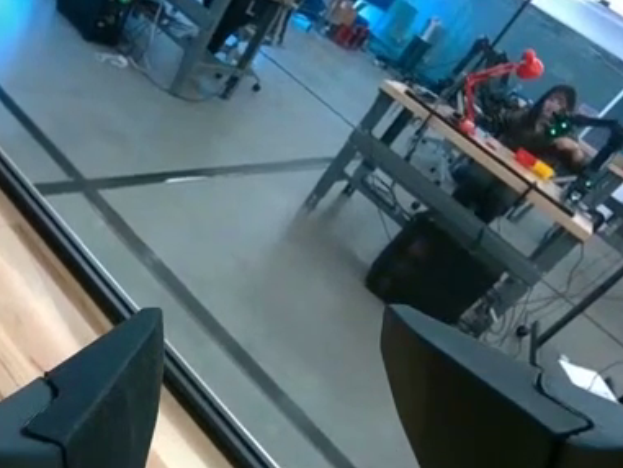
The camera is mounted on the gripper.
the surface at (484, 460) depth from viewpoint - 0.08 m
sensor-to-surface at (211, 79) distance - 3.65 m
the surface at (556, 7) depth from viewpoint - 3.89 m
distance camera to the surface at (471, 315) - 2.80 m
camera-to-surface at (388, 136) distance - 3.26 m
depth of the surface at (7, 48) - 2.68 m
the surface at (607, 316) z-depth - 4.54 m
